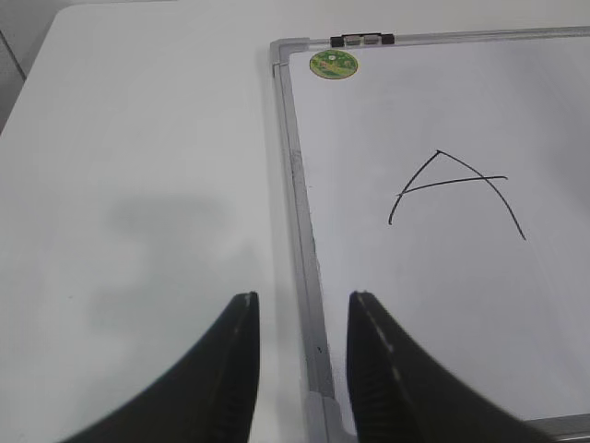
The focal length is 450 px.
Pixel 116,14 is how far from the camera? 62.6 centimeters.
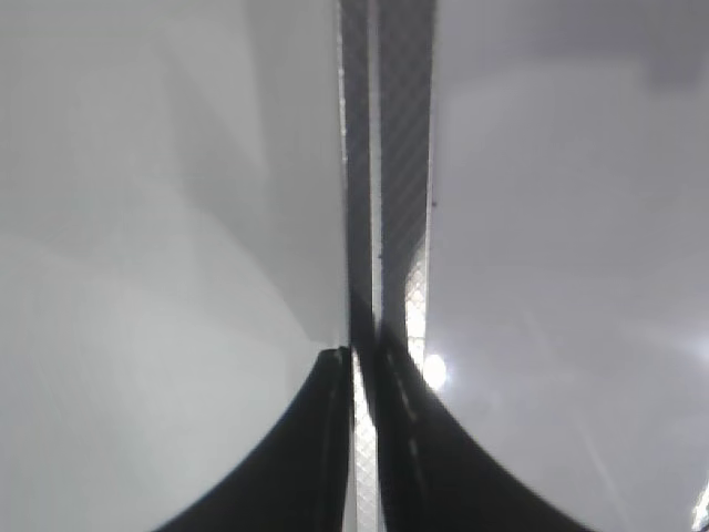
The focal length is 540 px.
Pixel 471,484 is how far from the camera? 7.0 centimeters.
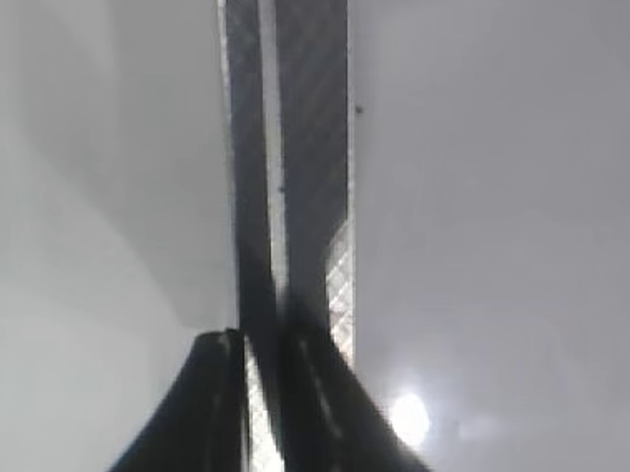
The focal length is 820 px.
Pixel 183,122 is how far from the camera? 12.3 centimeters.
